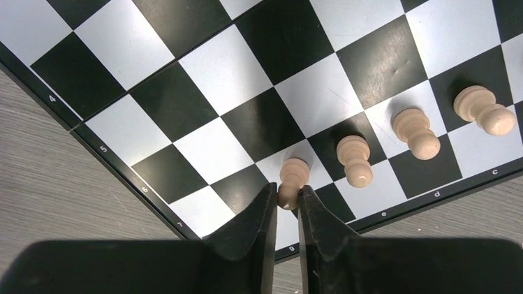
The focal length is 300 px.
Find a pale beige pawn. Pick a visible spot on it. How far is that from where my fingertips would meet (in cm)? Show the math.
Where the fingertips would meet: pixel (286, 190), depth ≈ 14.9 cm
Pale beige pawn: pixel (477, 108), depth ≈ 12.8 cm
Ahead = object depth - fingertip depth = 12.8 - 14.9 = -2.1 cm
Right of the fingertips ≈ 8.2 cm
Down from the fingertips ≈ -3.7 cm
Straight-line distance = √(ahead² + right² + down²) = √((-2.1)² + 8.2² + (-3.7)²) = 9.2 cm
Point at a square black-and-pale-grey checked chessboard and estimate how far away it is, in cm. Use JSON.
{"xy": [212, 79], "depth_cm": 14.0}
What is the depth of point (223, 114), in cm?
14.9
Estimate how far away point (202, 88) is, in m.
0.142
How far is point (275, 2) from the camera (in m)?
0.122
